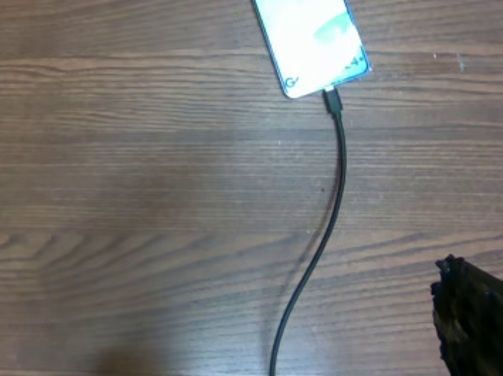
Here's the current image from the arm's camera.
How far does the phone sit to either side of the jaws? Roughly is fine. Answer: Right 0.10 metres
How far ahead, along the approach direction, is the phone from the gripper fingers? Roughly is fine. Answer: 0.33 metres
